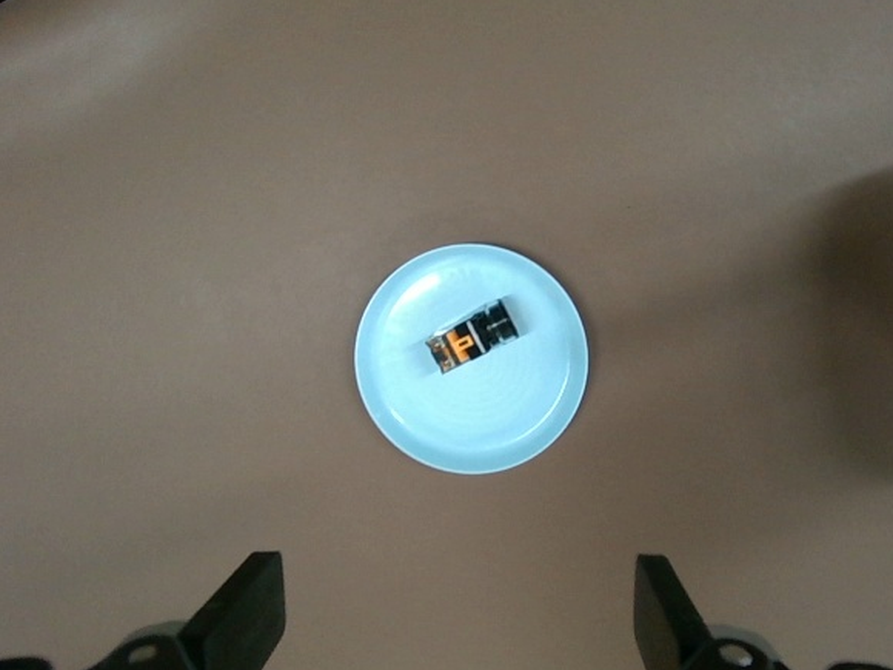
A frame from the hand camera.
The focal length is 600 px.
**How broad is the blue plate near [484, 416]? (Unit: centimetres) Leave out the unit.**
18.5

